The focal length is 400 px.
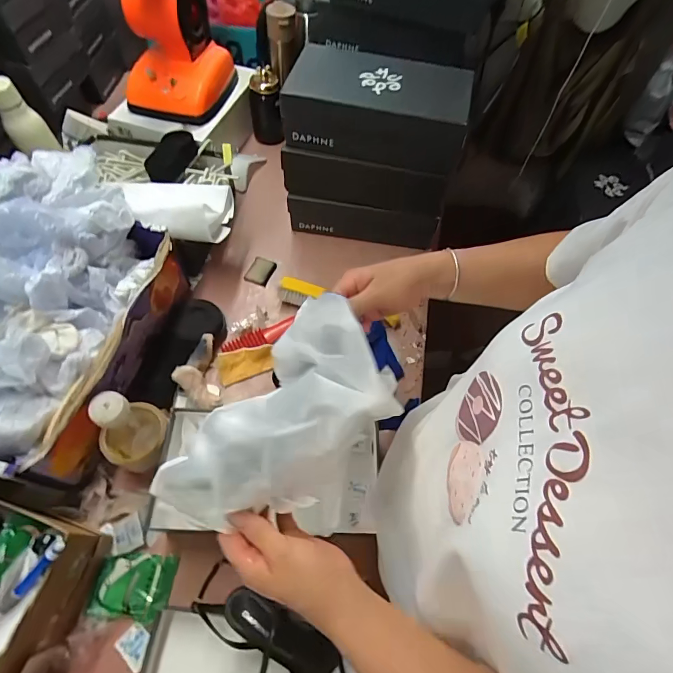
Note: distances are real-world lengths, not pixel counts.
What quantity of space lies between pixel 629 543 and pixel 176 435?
53.5 centimetres

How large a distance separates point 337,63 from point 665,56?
2.600 ft

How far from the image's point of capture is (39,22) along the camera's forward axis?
75.3 centimetres

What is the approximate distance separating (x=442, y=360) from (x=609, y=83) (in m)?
0.833

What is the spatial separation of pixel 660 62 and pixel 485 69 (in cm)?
38.7

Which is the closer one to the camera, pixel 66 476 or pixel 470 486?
pixel 470 486

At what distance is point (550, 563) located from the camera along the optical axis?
0.663ft

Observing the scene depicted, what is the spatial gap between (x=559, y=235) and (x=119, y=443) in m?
0.602

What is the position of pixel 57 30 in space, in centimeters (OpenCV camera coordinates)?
(-57.7, -63.4, 82.8)

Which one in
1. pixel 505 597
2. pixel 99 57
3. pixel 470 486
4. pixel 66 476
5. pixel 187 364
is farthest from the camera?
pixel 99 57

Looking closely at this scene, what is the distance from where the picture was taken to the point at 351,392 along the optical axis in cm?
34.3

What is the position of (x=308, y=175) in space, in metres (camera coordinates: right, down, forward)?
(-0.052, -0.298, 0.739)

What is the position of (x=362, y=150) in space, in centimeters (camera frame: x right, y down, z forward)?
(4.5, -32.1, 69.1)

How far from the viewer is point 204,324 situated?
27.77 inches

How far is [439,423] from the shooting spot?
0.358m

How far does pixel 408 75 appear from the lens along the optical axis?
68.2 cm

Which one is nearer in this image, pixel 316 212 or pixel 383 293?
pixel 383 293

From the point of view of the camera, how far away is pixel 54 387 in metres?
0.509

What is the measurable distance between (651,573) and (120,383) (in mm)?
649

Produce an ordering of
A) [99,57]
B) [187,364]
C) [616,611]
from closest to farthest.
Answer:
[616,611] → [187,364] → [99,57]

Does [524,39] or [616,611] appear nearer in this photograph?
[616,611]

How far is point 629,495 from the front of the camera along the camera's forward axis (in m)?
0.185

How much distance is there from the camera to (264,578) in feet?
1.069
